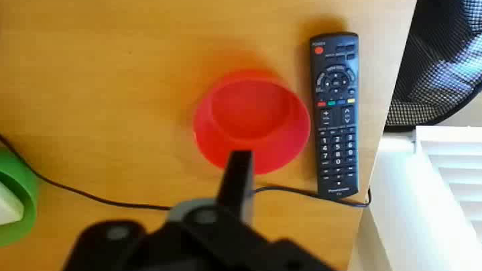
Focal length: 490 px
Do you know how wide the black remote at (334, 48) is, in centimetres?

4.7 centimetres

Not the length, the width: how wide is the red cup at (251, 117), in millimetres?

114 millimetres

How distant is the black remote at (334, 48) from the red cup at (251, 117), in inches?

4.9 inches

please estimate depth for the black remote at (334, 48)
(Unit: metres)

0.489 metres

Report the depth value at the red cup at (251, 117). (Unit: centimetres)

54.6 centimetres

